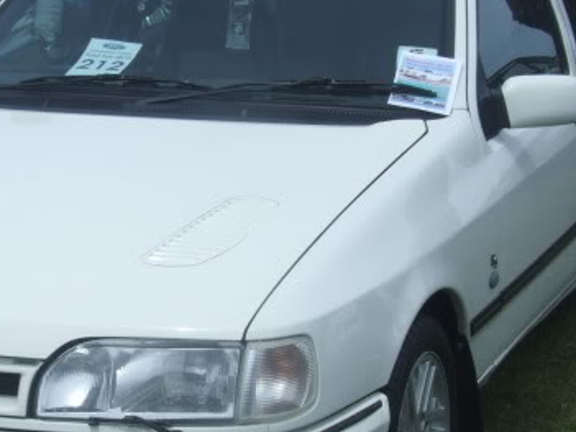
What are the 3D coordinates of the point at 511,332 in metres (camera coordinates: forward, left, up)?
(4.96, -0.60, -0.31)

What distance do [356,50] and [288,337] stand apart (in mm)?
1422

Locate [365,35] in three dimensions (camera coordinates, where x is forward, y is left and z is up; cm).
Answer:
(491, -20, 48)

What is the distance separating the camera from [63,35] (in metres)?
5.19

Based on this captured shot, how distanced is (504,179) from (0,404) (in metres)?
1.67

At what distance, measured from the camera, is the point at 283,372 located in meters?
3.64

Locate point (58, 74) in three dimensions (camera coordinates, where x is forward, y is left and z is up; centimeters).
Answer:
(505, 63, 39)

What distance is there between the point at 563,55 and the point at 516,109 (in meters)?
0.94

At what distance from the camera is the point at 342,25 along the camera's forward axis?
493 centimetres

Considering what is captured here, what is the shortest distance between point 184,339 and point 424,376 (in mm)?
781

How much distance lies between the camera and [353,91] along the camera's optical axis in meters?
4.76

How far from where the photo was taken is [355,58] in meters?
4.87

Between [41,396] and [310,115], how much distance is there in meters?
1.33

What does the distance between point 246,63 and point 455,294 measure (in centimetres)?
97

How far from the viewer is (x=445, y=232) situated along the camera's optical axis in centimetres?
433

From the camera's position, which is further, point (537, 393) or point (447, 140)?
point (537, 393)

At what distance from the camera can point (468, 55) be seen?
15.9 ft

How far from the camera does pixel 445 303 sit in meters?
4.38

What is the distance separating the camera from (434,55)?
4808 mm
